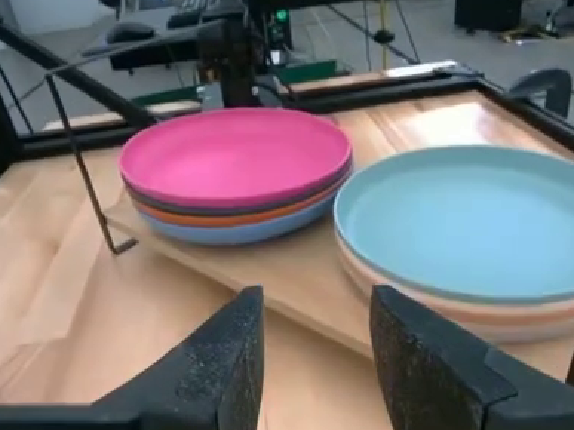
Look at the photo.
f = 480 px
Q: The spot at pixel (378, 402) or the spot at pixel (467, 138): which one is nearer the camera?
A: spot at pixel (378, 402)
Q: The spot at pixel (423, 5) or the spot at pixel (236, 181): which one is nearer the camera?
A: spot at pixel (236, 181)
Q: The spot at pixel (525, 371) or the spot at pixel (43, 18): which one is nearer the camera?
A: spot at pixel (525, 371)
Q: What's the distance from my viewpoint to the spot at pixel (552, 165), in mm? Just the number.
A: 352
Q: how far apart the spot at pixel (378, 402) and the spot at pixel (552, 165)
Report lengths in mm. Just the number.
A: 211
